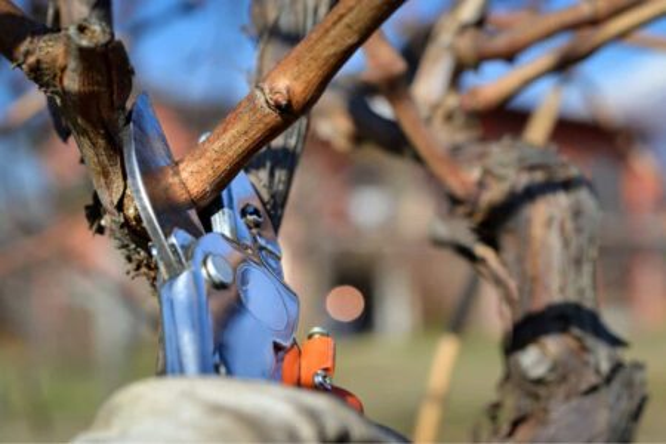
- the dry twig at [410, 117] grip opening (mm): 10
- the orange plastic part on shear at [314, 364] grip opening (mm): 16
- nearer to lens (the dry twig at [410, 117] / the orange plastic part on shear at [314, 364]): orange plastic part on shear
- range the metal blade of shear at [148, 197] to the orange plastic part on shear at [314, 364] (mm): 71
